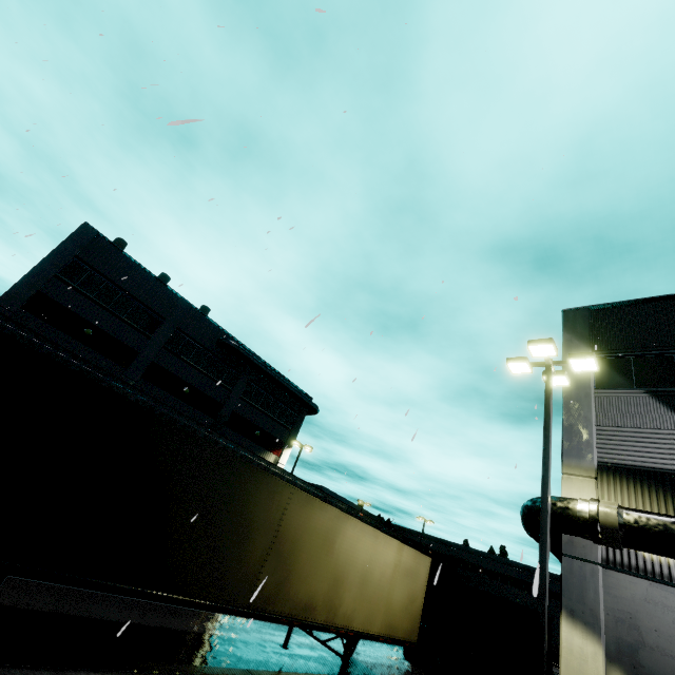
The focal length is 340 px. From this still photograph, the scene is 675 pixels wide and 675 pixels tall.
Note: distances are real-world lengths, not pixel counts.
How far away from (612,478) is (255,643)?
479 inches

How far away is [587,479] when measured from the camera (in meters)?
11.2

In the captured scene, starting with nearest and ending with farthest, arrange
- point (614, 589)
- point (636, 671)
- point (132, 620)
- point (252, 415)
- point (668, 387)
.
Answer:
point (132, 620) → point (636, 671) → point (614, 589) → point (668, 387) → point (252, 415)

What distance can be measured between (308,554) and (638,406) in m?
12.1

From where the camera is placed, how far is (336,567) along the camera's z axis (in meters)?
8.95

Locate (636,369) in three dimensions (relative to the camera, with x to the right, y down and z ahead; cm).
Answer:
(1117, 120, 1261)

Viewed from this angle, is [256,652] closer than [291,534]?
No

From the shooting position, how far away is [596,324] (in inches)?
567

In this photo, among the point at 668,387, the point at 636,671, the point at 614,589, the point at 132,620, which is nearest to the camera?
the point at 132,620

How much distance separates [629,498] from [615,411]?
2.96 m

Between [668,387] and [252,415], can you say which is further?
[252,415]

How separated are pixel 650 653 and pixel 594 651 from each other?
1.22 metres

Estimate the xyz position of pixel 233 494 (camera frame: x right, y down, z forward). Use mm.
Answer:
(-2174, 3277, 7062)

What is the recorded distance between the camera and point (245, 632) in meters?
10.2

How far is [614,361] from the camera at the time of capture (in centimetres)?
1323

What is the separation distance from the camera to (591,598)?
9586 mm

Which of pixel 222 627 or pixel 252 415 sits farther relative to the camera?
pixel 252 415

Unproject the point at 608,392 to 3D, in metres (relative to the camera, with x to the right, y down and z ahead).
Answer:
(10.10, 2.07, 12.60)

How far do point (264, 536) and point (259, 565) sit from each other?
0.58 m

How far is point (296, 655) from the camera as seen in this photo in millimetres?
10125

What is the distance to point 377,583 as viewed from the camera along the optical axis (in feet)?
33.0

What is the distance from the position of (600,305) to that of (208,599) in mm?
17232

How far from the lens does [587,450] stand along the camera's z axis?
11719 millimetres
